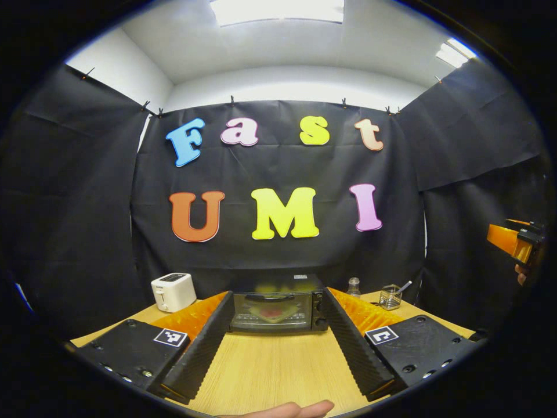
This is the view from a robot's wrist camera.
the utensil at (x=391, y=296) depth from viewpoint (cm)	49.9
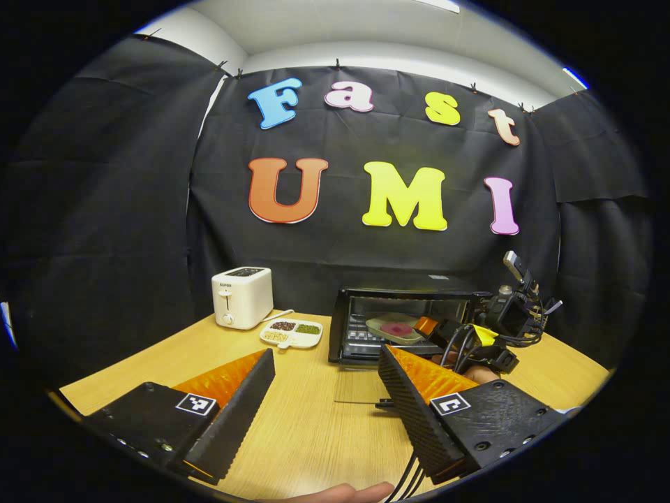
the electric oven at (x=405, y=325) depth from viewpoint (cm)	49.7
